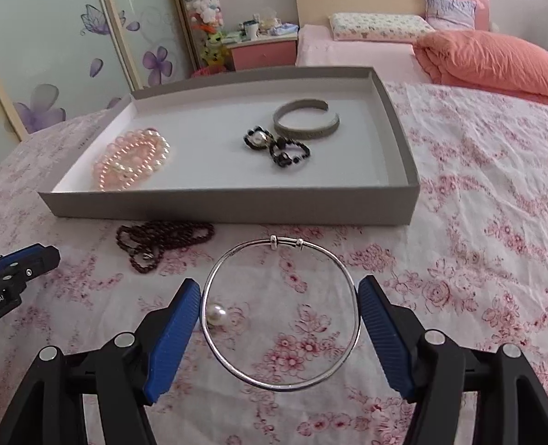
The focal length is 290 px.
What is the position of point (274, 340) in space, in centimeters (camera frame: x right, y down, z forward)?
(0.0, 6.1, 13.9)

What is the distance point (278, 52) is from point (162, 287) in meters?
1.864

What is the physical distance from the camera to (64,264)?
0.634ft

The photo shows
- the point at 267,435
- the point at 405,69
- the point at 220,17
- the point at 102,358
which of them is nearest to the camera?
the point at 102,358

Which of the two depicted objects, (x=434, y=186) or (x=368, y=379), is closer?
(x=368, y=379)

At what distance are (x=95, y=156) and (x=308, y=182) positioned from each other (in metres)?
0.259

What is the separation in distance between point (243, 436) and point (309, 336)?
0.063 metres

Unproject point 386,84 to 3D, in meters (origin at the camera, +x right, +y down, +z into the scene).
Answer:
(0.145, -0.176, 0.315)

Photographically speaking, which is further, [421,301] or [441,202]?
[441,202]

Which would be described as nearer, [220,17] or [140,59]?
[140,59]

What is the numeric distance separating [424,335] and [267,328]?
9.0 cm

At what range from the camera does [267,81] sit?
1.018 feet

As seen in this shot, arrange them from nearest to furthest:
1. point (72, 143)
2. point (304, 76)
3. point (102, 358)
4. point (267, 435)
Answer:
1. point (102, 358)
2. point (267, 435)
3. point (304, 76)
4. point (72, 143)

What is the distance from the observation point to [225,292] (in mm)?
162

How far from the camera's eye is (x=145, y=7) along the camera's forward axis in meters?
1.279

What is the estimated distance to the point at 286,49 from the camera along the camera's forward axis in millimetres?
1609

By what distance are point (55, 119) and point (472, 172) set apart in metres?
1.340

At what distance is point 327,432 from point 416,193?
135 mm

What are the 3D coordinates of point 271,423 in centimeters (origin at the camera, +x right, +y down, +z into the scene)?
(-0.2, 9.5, 11.0)

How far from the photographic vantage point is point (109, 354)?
0.066 meters

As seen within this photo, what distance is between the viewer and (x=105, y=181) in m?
0.238

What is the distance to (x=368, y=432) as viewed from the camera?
100 mm

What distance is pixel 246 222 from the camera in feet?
0.623
